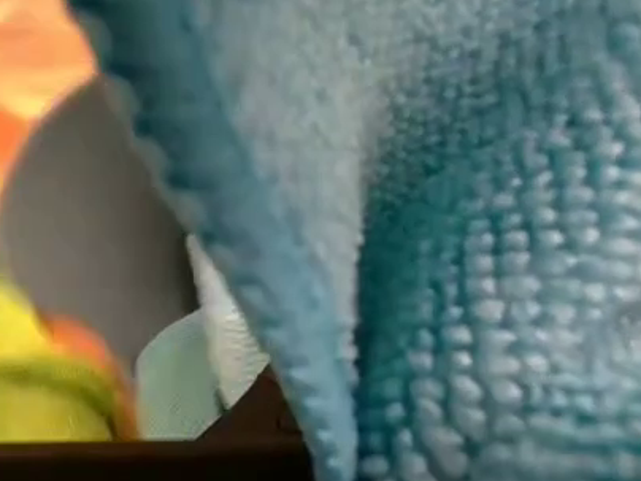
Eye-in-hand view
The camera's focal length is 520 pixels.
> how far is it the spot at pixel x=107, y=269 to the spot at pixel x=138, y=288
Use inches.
0.5 inches
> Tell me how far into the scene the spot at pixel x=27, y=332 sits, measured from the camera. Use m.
0.242 metres
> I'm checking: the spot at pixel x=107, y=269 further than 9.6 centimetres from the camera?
Yes
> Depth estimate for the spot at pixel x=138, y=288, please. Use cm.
17.4 centimetres
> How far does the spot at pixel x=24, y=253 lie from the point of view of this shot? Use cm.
15.4 centimetres
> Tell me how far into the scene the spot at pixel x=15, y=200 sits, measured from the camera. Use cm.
15.5 centimetres
